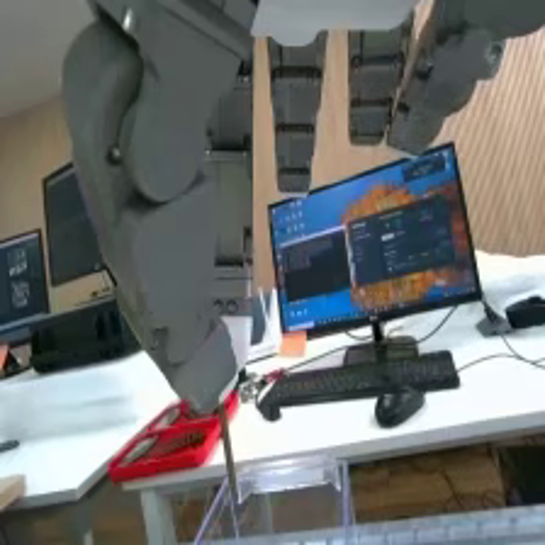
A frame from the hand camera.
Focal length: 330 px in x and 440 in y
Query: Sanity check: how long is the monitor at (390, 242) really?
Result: 52.2 cm.
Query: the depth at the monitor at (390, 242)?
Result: 91.1 cm.
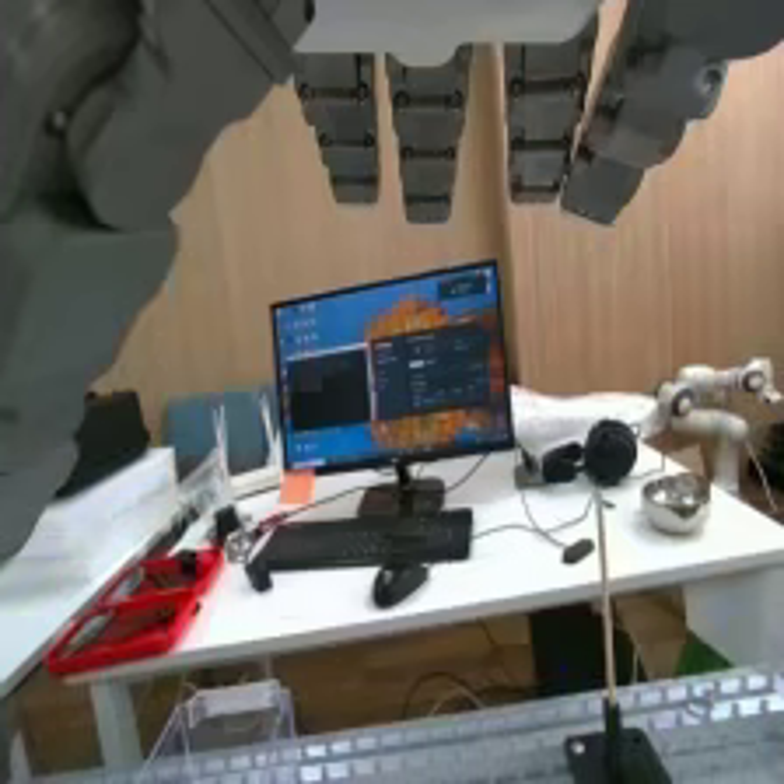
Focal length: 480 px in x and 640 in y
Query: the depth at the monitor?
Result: 109.6 cm.
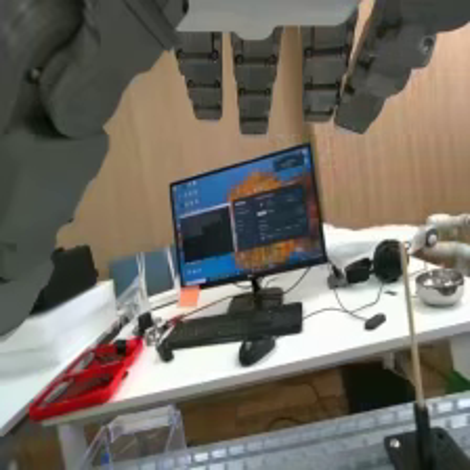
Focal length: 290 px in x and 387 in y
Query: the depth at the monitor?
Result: 102.8 cm.
